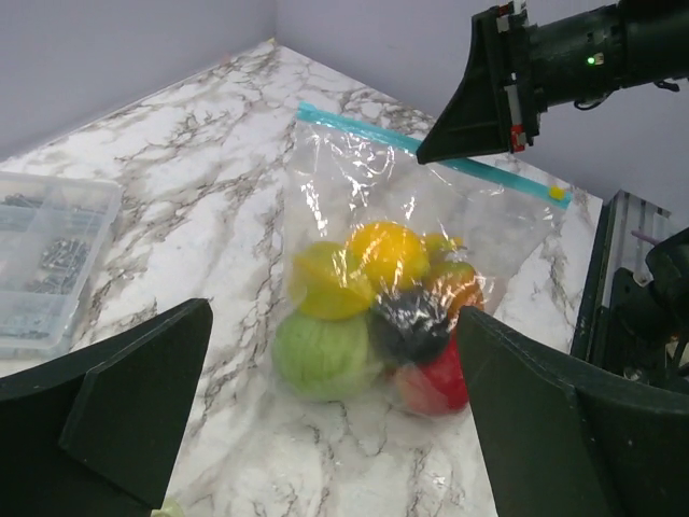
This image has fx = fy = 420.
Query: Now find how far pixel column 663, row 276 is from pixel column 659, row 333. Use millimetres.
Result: Somewhere around 80 mm.
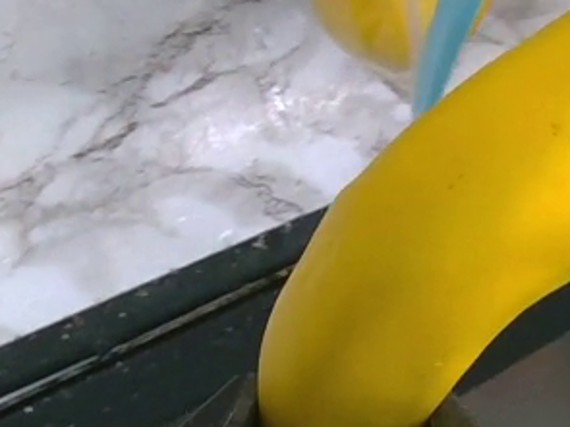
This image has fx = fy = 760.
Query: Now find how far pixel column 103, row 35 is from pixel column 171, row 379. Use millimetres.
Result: Somewhere around 166 mm.
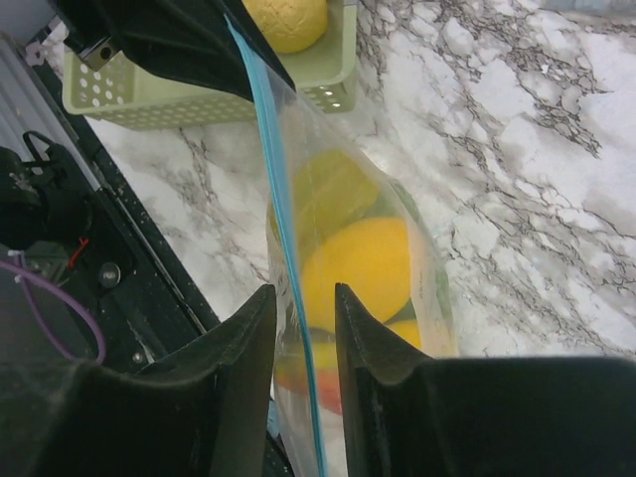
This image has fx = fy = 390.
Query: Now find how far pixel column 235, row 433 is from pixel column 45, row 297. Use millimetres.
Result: Somewhere around 520 mm.
